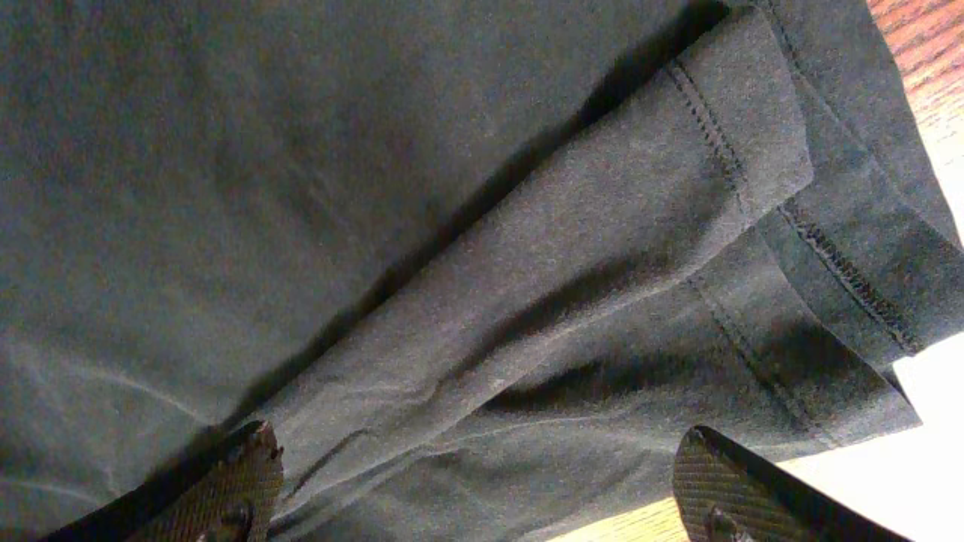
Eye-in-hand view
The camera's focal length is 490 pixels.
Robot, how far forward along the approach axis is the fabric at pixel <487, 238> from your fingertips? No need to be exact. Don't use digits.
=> seventy-six millimetres
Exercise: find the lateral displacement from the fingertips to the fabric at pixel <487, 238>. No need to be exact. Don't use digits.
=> right: three millimetres
